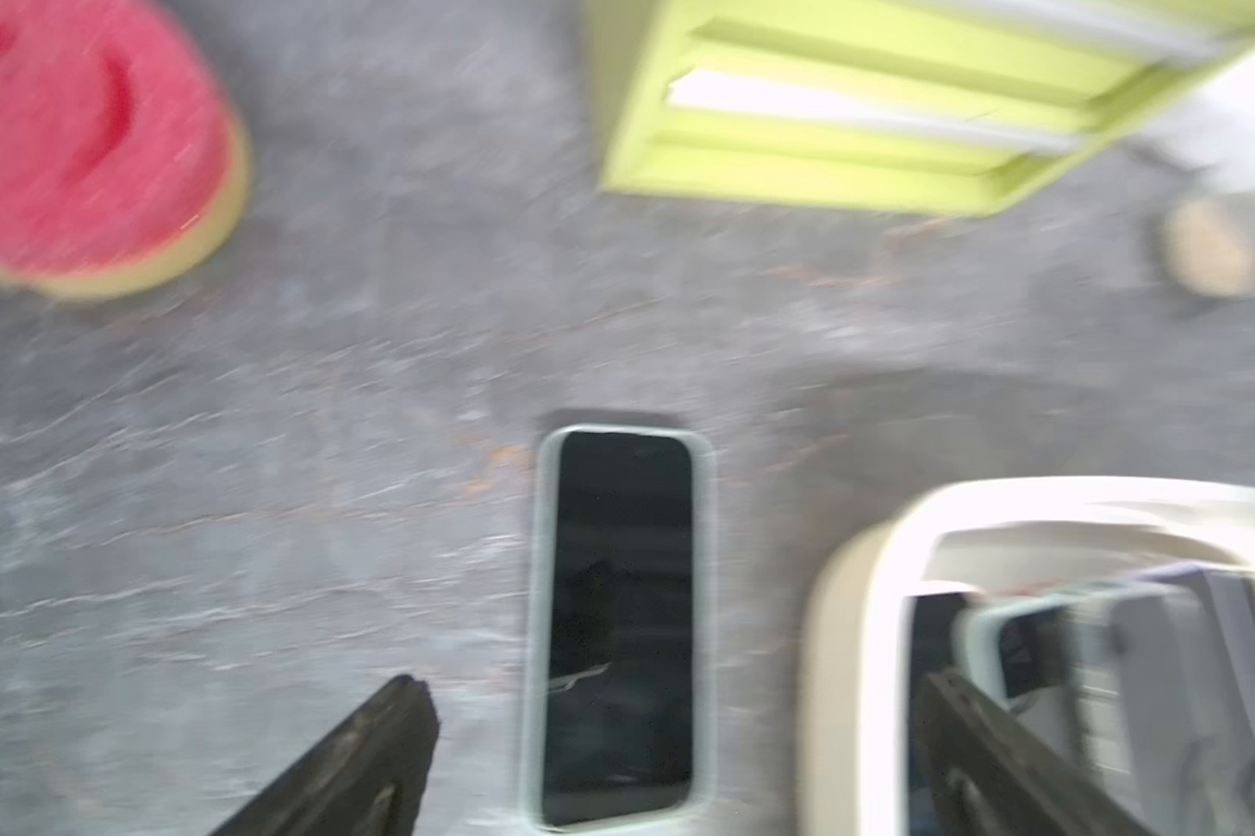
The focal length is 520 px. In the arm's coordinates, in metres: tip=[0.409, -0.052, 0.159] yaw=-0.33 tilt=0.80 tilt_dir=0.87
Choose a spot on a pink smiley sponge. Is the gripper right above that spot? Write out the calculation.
Pink smiley sponge: at (67, 119)
Going straight down, the gripper lands at: (557, 614)
Gap right in the image ≈ -0.171 m
Gap up in the image ≈ 0.151 m
Image right, in the arm's axes = (cos(yaw), sin(yaw)) = (cos(-0.33), sin(-0.33)) = (0.946, -0.324)
Image up, in the arm's axes = (-sin(yaw), cos(yaw)) = (0.324, 0.946)
Move = gap right × image right + gap up × image up = -0.171 × (0.946, -0.324) + 0.151 × (0.324, 0.946) = (-0.113, 0.198) m
New position = tip + move = (0.409, -0.052) + (-0.113, 0.198) = (0.296, 0.146) m
Length of the move = √((-0.113)² + 0.198²) = 0.228 m
Lined up (within 0.02 m)? 0.228 ≥ 0.02, so no
